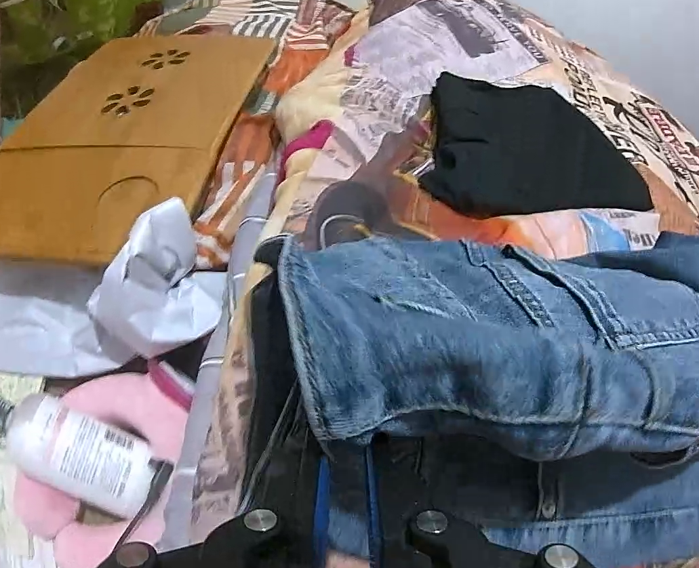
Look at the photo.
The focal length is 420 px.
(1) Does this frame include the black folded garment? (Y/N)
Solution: Y
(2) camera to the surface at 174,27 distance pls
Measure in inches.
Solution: The camera is 30 in from the surface at 174,27.
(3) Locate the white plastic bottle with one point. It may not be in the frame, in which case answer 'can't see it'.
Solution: 84,449
